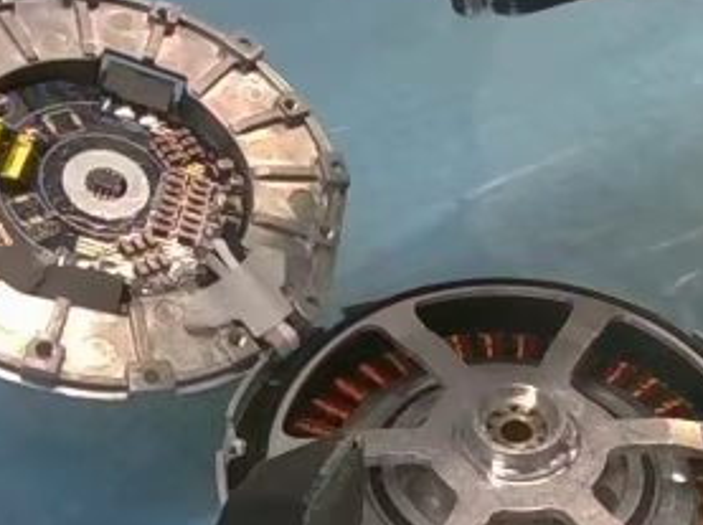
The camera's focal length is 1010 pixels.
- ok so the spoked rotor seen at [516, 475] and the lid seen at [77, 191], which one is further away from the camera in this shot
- The lid.
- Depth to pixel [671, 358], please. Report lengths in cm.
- 17 centimeters.
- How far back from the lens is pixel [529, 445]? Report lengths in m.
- 0.16 meters.
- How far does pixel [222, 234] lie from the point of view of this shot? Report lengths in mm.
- 192 millimeters.
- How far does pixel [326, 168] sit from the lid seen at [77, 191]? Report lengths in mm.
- 48 millimeters.
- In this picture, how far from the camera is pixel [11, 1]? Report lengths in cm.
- 20 centimeters.
